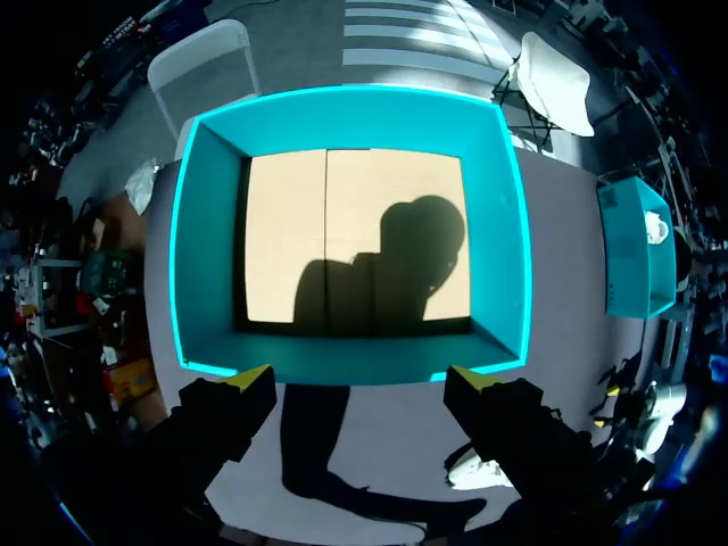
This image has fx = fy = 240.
Behind the point at (448, 234), at a greater camera distance, sits the point at (208, 108), by 78.9 centimetres.
The point at (267, 105) lies at roughly 20.7 centimetres from the camera.
From the camera's viewpoint, the closer of the point at (432, 120) and the point at (429, 313) is the point at (432, 120).
The point at (308, 118) has a depth from the camera of 24.6 centimetres.
The distance between the lens and the point at (185, 264) is 21.8 centimetres.
